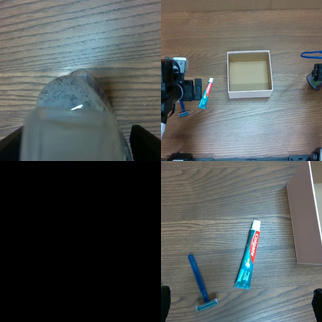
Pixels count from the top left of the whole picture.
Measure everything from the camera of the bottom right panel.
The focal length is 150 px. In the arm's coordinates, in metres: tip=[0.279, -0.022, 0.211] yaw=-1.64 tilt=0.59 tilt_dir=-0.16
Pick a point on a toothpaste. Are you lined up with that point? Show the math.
Toothpaste: pixel (249, 257)
Where the gripper would land: (235, 271)
Error right in the image ≈ 0.028 m
Error up in the image ≈ 0.029 m
Image right, in the arm's axes = (cos(yaw), sin(yaw)) = (cos(-1.64), sin(-1.64)) = (-0.069, -0.998)
Image up, in the arm's axes = (-sin(yaw), cos(yaw)) = (0.998, -0.069)
Move = error right * image right + error up * image up = 0.028 * (-0.069, -0.998) + 0.029 * (0.998, -0.069) = (0.027, -0.030) m
New position = tip + move = (0.279, -0.022) + (0.027, -0.030) = (0.306, -0.052) m
Distance to move = sqrt(0.027^2 + (-0.030)^2) = 0.040 m
Lined up (within 0.02 m)? 0.040 >= 0.02, so no
